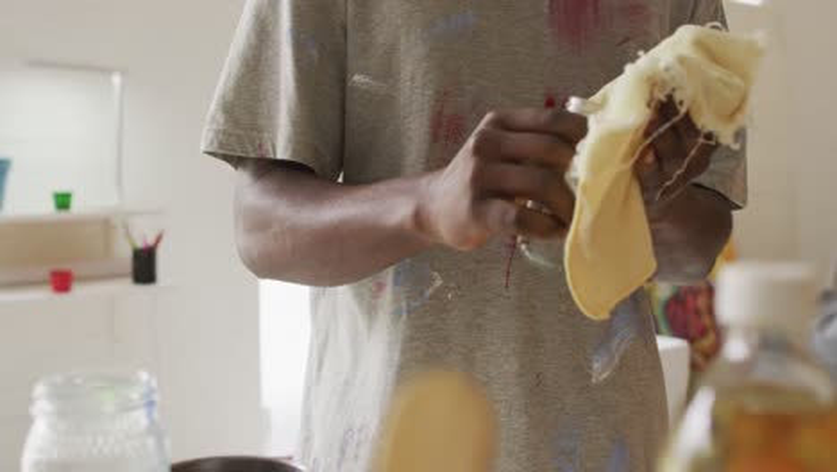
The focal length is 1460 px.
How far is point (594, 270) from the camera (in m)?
0.688
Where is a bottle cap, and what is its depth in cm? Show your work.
Position in the image: (768, 295)
Opposite edges: (716, 294), (816, 297)
Span in pixels = √((816 − 716)² + (297 − 294)²) = 100 px
Actual span ≈ 3.8 cm
Depth = focal length × actual span ÷ span in pixels = 1460 × 3.8 ÷ 100 = 55.5 cm
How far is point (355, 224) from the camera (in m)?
0.826
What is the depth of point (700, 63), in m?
0.669
